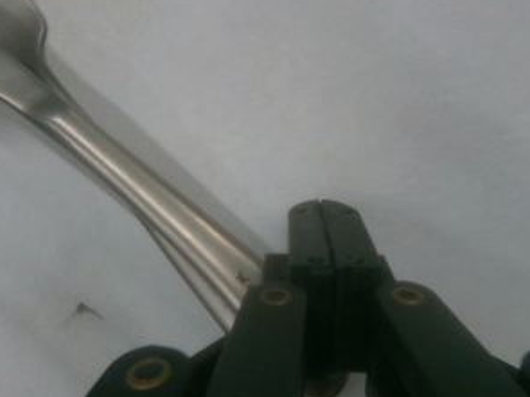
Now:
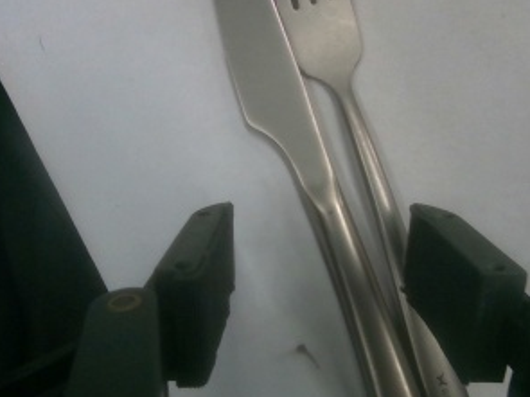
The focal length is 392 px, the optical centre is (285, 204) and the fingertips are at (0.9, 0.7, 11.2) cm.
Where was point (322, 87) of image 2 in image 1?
[15, 56]
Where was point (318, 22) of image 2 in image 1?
out of view
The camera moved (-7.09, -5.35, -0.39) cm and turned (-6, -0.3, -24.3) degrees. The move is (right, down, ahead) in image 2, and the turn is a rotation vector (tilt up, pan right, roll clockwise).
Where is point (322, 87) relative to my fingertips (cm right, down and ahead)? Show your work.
Same point in image 1: (15, 56)
Lens distortion: small
With the camera's turn undone = (15, 56) rotated by (6, 0.3, 24.3) degrees = (100, -97)
Parallax in x = 100 - 322 = -222 px
Pixels from centre = 100 - 285 = -185 px
Depth = (focal length * move right - pixels from centre * move ahead) / parallax = (392 * (-7.09) - (-185) * (-0.39)) / (-222) = (-2779.28 - 72.15) / (-222) = -2851.43 / (-222) = 12.8 cm
Right of the camera = (x - centre x) * depth / focal length = (322 - 285) * 12.8 / 392 = 1.2 cm
Down from the camera = (y - centre y) * depth / focal length = (87 - 204) * 12.8 / 392 = -3.8 cm
From the fingertips = (right, down, depth) - fingertips = (1.2, -3.8, 12.8) - (0.9, 0.7, 11.2) = (0.3, -4.5, 1.6) cm
Is that point where the fingertips would close? no
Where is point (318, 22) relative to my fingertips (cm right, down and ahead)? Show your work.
Same point in image 1: out of view, so can't triangulate
Depth by eye: about 12.8 cm
Right of the camera = (x - centre x) * depth / focal length = (318 - 285) * 12.8 / 392 = 1.1 cm
Down from the camera = (y - centre y) * depth / focal length = (22 - 204) * 12.8 / 392 = -5.9 cm
From the fingertips = (right, down, depth) - fingertips = (1.1, -5.9, 12.8) - (0.9, 0.7, 11.2) = (0.2, -6.6, 1.6) cm
Is that point where the fingertips would close? no
